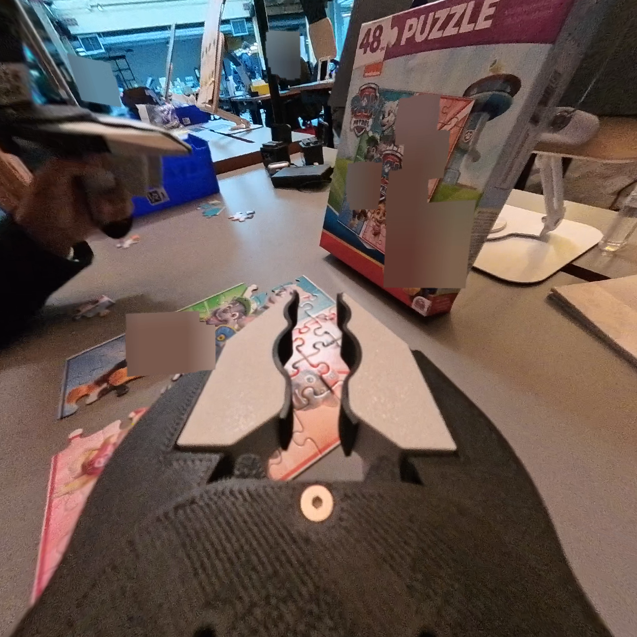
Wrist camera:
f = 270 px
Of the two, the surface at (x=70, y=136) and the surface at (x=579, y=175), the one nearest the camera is the surface at (x=70, y=136).
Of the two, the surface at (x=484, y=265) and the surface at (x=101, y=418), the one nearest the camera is the surface at (x=101, y=418).
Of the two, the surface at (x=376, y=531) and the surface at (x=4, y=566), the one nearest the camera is the surface at (x=376, y=531).
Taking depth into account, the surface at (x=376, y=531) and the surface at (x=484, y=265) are 32.2 centimetres apart.
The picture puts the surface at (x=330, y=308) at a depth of 28.3 centimetres.
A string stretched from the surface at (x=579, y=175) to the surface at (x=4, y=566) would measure 324.8 centimetres.
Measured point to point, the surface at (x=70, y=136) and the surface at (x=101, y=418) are 23.8 centimetres apart.
